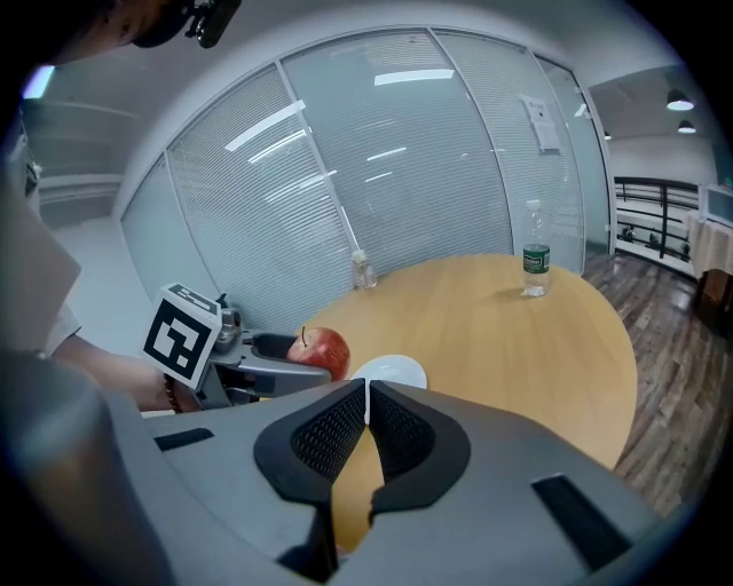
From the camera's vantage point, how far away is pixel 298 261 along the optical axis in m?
1.002

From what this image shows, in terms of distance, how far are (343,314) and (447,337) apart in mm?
412

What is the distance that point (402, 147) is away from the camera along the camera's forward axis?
785mm

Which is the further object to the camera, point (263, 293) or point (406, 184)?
point (263, 293)

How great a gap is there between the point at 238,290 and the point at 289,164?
34.69 inches

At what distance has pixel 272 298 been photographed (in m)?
1.077

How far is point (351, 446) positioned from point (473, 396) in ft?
0.749

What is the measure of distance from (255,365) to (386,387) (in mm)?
122

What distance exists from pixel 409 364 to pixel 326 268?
2.752 ft

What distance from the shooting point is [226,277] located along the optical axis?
3.296 ft

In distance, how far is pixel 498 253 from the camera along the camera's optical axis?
102.2 centimetres

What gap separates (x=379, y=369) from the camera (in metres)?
0.333

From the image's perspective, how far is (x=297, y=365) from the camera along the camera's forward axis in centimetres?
15.8

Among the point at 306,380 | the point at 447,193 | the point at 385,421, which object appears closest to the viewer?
the point at 385,421

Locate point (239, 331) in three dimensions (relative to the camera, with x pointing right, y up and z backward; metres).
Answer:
(-0.158, -0.046, -0.181)

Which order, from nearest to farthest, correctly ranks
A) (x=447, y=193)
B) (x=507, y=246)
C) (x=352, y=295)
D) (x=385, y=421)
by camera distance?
(x=385, y=421) → (x=352, y=295) → (x=447, y=193) → (x=507, y=246)

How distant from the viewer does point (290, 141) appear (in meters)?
0.744

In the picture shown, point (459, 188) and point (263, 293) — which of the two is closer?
point (459, 188)

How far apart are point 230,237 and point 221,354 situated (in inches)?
46.00

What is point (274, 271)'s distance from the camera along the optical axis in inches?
39.97

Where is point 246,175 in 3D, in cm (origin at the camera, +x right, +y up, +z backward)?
(-73.4, 71.4, -79.0)

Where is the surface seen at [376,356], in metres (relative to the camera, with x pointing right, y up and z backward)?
(0.017, -0.143, -0.382)

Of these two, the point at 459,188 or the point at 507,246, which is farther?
the point at 507,246
